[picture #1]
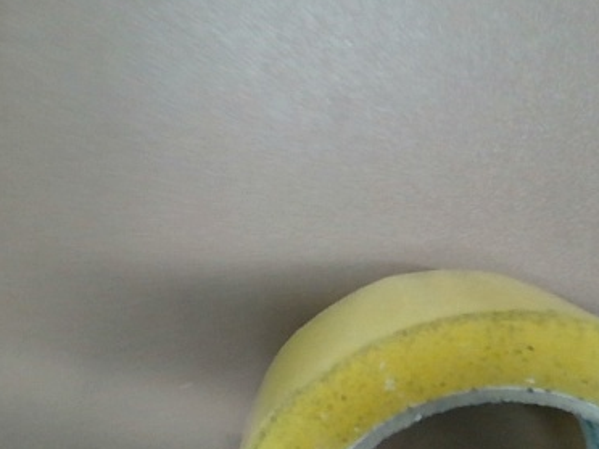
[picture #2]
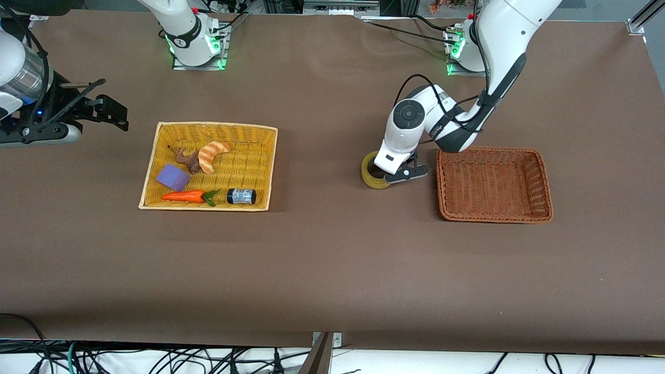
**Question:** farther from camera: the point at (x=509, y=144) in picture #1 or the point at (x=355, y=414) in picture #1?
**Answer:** point at (x=509, y=144) in picture #1

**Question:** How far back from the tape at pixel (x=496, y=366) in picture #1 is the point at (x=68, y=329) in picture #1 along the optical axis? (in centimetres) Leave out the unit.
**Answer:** 7.4

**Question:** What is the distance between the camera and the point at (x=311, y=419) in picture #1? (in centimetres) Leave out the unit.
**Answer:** 11.2

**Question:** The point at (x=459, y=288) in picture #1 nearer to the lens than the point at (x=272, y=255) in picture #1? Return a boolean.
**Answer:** true

